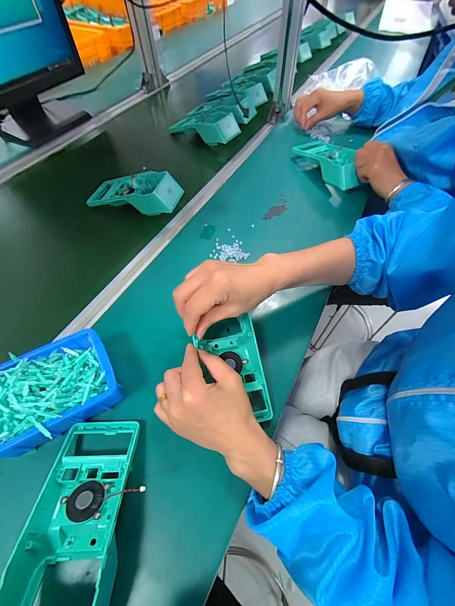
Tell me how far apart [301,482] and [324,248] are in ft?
0.927

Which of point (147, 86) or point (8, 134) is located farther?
point (147, 86)

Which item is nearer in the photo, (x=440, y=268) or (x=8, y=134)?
(x=440, y=268)

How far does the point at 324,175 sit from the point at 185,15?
132.5 cm

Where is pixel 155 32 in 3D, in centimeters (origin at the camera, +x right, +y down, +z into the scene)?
(-23.0, -88.5, 95.6)

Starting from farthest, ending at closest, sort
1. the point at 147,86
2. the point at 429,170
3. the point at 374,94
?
1. the point at 147,86
2. the point at 374,94
3. the point at 429,170

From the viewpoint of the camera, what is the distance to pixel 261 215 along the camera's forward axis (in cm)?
52.7

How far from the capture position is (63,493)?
0.248m

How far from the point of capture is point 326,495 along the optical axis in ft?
0.660

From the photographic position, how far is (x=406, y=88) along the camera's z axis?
673 millimetres

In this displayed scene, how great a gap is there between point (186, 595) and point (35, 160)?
2.817 feet

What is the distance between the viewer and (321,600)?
7.33 inches

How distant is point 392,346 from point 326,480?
0.300m

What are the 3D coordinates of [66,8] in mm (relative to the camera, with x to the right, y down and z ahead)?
(-717, -1314, 1335)

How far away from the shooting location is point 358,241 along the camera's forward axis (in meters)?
0.344

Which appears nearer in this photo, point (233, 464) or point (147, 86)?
point (233, 464)

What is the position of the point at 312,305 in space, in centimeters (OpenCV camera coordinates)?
(14.3, 0.9, 41.0)

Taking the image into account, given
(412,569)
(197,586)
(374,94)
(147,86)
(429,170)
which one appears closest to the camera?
(412,569)

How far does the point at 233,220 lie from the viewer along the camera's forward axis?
1.690 feet

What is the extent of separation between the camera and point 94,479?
256 mm

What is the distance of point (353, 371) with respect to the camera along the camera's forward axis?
0.448 meters

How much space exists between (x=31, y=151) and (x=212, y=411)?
780mm

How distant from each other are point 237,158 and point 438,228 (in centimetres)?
52.3
